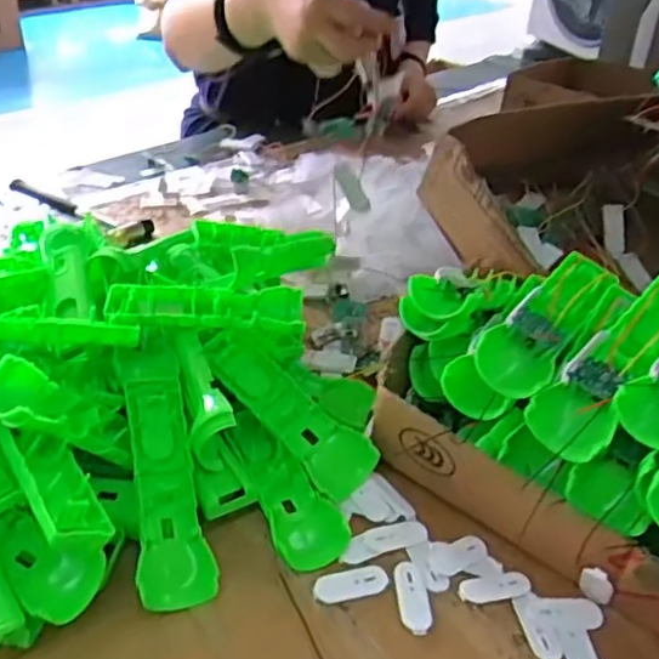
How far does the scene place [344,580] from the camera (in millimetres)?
506

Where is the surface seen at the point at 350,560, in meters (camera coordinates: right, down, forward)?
(0.013, 0.159, 0.521)

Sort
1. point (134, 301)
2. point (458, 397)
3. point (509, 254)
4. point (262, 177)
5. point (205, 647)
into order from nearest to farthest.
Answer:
point (205, 647) < point (458, 397) < point (134, 301) < point (509, 254) < point (262, 177)

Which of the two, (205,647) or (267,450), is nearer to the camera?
(205,647)

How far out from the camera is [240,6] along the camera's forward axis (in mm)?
700

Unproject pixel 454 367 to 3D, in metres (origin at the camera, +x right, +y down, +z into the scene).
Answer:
(0.087, 0.026, 0.528)

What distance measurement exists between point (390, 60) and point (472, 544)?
2.824ft

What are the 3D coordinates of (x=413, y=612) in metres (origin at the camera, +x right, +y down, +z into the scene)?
(0.052, 0.180, 0.486)

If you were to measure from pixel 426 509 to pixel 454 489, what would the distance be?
0.124ft

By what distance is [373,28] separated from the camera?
65.9 cm

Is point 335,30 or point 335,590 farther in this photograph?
point 335,30

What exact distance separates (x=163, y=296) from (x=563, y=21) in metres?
1.064

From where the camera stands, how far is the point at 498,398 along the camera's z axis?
0.515 meters

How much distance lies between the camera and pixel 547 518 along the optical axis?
0.495 m

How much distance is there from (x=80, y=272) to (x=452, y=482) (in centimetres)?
35.6

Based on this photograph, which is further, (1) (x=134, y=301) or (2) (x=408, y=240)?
(2) (x=408, y=240)

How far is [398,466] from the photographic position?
1.892 ft

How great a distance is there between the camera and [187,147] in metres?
1.100

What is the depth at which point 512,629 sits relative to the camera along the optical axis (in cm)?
49.1

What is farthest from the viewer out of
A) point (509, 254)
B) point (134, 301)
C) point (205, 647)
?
point (509, 254)

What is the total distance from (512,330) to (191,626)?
292 millimetres

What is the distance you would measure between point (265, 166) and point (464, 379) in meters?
0.594

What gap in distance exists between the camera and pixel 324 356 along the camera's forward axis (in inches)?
27.88
